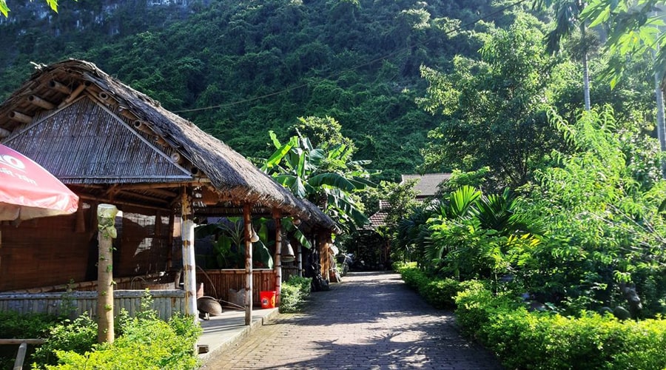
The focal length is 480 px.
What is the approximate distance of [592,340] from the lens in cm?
517

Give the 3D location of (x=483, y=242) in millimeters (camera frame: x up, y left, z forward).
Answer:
(-1043, -2739, 8695)

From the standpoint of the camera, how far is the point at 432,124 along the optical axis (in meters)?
44.7

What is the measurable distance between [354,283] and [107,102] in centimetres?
1609

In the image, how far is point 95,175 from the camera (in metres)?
7.86

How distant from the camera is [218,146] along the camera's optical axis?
37.6 ft

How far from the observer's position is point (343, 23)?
185 feet

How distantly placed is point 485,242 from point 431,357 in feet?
7.71

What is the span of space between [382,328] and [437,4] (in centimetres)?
5392

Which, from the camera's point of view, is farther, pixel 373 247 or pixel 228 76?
pixel 228 76

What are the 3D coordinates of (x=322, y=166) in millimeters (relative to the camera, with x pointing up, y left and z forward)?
(780, 462, 20578)

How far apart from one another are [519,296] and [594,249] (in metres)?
2.36

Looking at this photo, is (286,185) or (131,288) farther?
(286,185)

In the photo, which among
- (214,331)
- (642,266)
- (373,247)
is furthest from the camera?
(373,247)

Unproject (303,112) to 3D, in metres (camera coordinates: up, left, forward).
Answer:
(7.09, 2.84, 46.50)

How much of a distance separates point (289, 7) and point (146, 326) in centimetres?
5740

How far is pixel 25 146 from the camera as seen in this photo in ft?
27.9

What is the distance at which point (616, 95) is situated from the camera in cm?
1633

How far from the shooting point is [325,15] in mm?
58969

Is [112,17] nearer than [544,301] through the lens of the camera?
No

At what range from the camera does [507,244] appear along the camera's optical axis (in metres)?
9.23

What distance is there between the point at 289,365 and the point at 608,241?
4.59m

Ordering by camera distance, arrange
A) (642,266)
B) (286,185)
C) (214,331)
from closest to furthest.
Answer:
(642,266) → (214,331) → (286,185)
